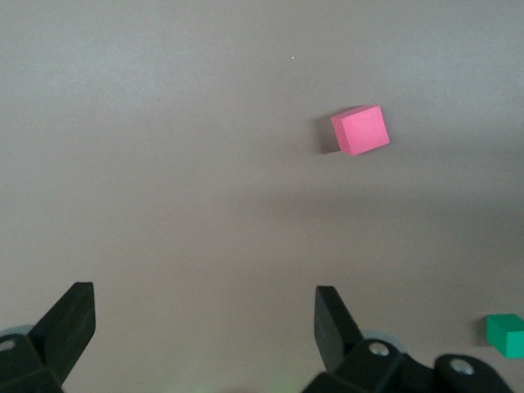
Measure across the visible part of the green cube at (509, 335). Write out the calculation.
Physical size ≈ 7.4 cm
Edge pixels: (509, 314), (509, 358)
Size in pixels = 358 - 314 = 44 px
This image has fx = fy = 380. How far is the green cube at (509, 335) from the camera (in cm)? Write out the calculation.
Depth = focal length * physical size / size in pixels = 380 * 7.4 / 44 = 63.9 cm
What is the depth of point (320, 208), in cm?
64.1
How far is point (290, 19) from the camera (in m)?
0.589
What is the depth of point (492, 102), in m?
0.606
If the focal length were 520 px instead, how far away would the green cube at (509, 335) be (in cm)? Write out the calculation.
Depth = focal length * physical size / size in pixels = 520 * 7.4 / 44 = 87.5 cm
